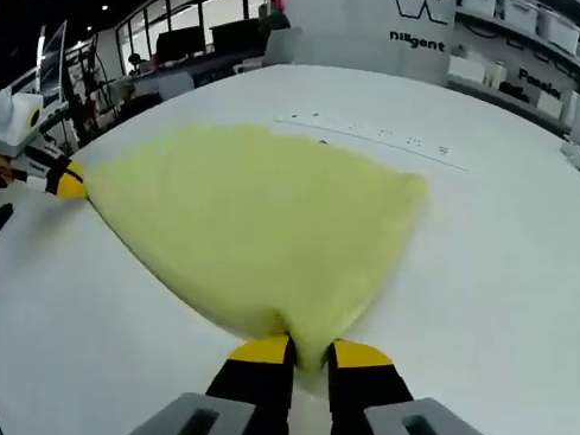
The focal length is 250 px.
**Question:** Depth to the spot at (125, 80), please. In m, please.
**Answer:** 3.39 m

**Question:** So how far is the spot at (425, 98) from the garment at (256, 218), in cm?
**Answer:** 55 cm

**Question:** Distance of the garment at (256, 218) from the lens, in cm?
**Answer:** 19 cm

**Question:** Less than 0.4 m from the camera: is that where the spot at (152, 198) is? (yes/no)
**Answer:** Yes

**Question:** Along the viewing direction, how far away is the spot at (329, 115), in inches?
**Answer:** 15 in

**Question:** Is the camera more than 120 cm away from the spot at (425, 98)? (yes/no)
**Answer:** No

